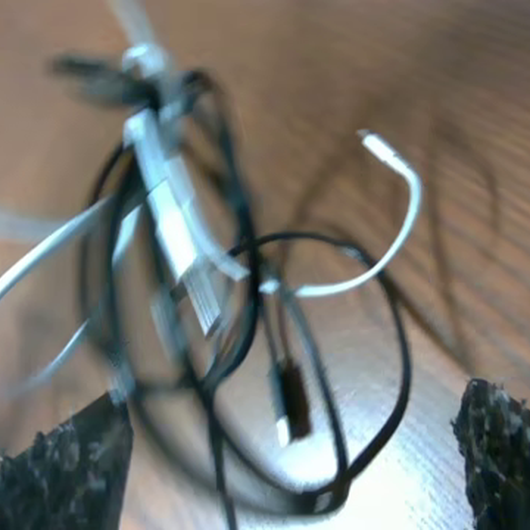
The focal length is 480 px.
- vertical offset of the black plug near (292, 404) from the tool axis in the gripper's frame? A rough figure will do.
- 12 centimeters down
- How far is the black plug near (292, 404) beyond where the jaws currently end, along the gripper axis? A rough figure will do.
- 14 centimeters
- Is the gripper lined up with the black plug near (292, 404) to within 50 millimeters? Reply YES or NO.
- NO
